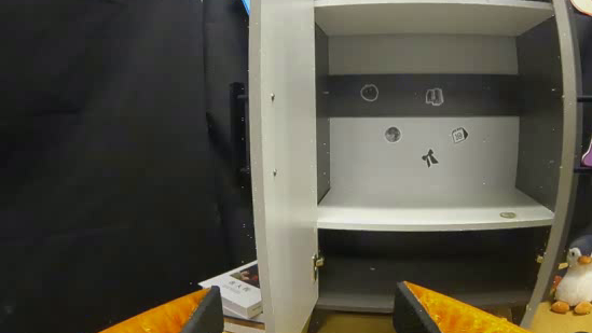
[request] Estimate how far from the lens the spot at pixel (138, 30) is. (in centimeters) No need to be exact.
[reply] 88 cm
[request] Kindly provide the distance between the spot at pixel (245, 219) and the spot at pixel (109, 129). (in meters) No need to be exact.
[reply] 0.61 m
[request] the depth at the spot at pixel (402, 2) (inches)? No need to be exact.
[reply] 20 in
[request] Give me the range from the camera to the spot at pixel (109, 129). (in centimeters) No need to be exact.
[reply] 85 cm
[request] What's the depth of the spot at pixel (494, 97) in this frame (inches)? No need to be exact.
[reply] 28 in
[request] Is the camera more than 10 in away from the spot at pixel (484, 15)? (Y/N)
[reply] Y
